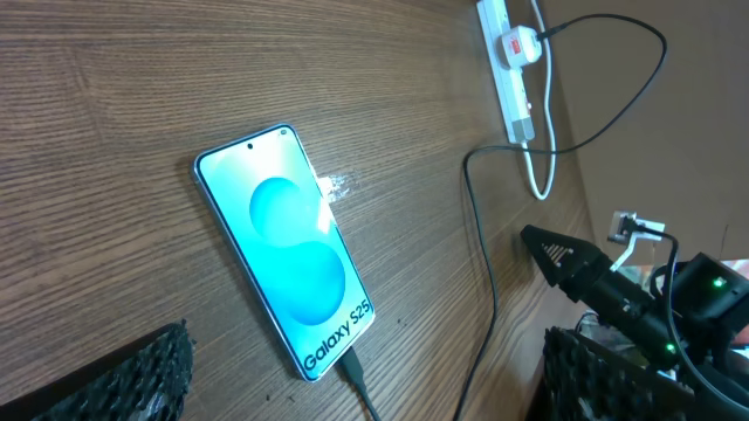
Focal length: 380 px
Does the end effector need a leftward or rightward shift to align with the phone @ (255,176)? Left.
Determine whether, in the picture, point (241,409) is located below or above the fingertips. Below.
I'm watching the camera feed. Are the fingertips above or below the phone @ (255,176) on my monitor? Below.
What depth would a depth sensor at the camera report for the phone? 21 centimeters.
